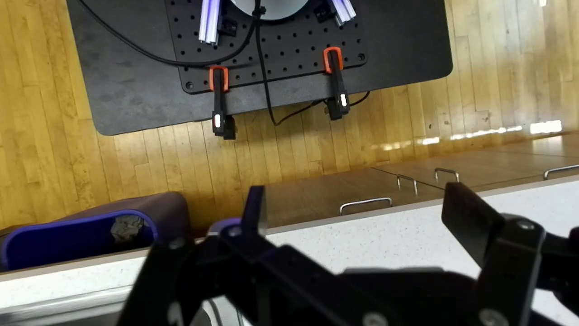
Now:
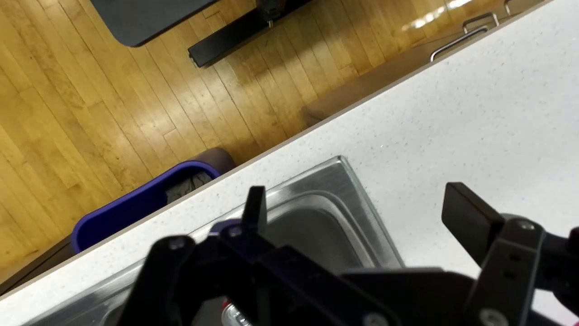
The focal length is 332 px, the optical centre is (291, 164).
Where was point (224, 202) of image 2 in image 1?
[123, 276]
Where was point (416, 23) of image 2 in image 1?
[384, 146]
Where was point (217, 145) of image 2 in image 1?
[178, 190]
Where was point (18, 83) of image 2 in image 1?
[26, 79]
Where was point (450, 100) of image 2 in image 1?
[324, 254]
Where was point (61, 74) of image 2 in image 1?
[67, 84]
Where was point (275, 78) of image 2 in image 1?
[250, 150]
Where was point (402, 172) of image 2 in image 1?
hidden
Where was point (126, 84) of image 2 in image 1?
hidden
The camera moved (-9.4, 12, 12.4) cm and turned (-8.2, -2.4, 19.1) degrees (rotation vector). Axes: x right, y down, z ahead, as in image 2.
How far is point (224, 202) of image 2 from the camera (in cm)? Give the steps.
In image 1: (123, 276)
Lens distortion: small
Corrected for the turn = (123, 276) rotated by (8.2, 2.4, -19.1) degrees = (182, 267)
Disparity in y = 267 - 202 = 65 px
Pixels from centre = 267 - 164 = 103 px
Depth = (focal length * move down - pixels from centre * move ahead) / disparity = (332 * 12 - 103 * 12.4) / 65 = (3984 - 1277.2) / 65 = 2706.8 / 65 = 41.6 cm
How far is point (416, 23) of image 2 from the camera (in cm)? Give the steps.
In image 1: (384, 146)
Lens distortion: small
Corrected for the turn = (384, 146) rotated by (8.2, 2.4, -19.1) degrees = (382, 65)
Disparity in y = 65 - 23 = 42 px
Pixels from centre = 65 - 164 = -99 px
Depth = (focal length * move down - pixels from centre * move ahead) / disparity = (332 * 12 - (-99) * 12.4) / 42 = (3984 - (-1227.6)) / 42 = 5211.6 / 42 = 124.1 cm
